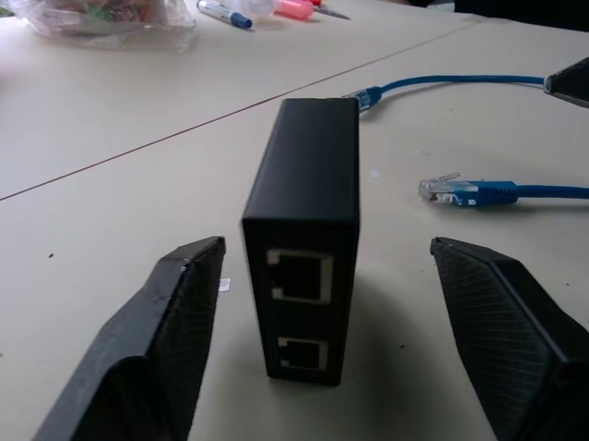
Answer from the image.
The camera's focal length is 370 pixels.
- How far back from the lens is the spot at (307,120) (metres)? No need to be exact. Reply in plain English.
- Estimated at 0.09m.
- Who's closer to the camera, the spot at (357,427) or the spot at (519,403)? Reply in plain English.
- Going with the spot at (519,403).
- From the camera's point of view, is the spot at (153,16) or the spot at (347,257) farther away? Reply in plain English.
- Looks like the spot at (153,16).
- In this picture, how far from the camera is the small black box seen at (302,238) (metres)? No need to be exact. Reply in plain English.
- The camera is 0.07m from the small black box seen at (302,238).
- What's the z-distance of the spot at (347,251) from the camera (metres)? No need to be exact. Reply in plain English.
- It's roughly 0.07m from the lens.
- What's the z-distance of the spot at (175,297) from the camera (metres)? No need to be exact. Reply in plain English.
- Estimated at 0.07m.
